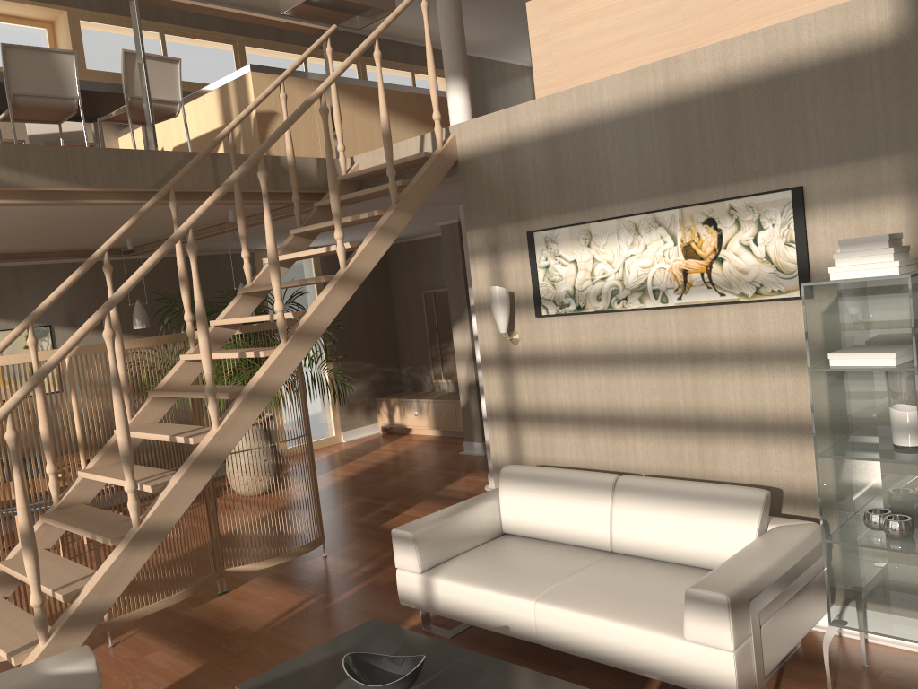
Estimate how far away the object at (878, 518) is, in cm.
300.2
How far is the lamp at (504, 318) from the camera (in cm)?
461.8
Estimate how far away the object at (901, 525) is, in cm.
290.7
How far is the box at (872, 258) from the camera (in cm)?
287.1
